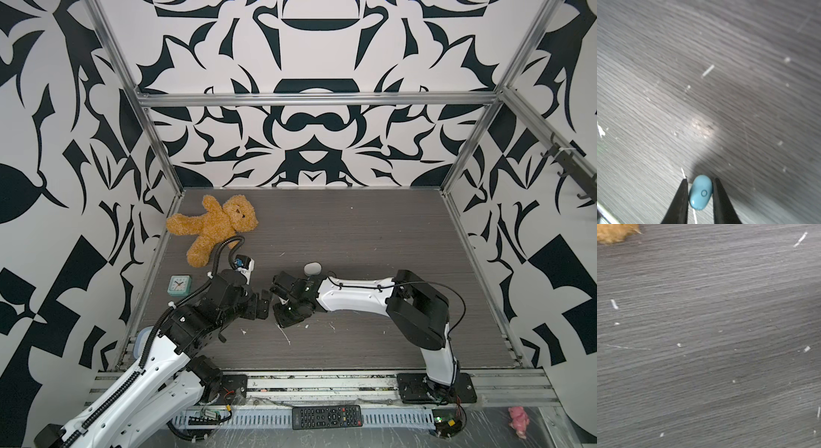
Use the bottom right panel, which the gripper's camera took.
- The surface at (626, 388) and the surface at (727, 272): distance? A rough figure will do. Don't use digits.
- Thirteen centimetres.
- I need the actual distance from the surface at (646, 357) to the surface at (672, 408), not the on-screen one. A rough figure will do. Don't use digits.
- Five centimetres.
- What distance is there between the surface at (619, 311) and the surface at (622, 435)? A rough figure will do. Don't use digits.
- Ten centimetres.
- What's the camera's distance to the surface at (652, 341)? A rough figure will do. Don't use digits.
- Twenty-nine centimetres.
- Estimate the camera's range to the surface at (727, 272). A rough figure will do. Don't use digits.
- Thirty-one centimetres.
- Tell me how far into the scene the surface at (672, 408) sits, measured from the camera. A rough figure will do. Don't use digits.
- Twenty-seven centimetres.
- Checking: how far is the surface at (619, 311) from my camera right now? A rough figure will do. Don't use digits.
- Thirty-one centimetres.
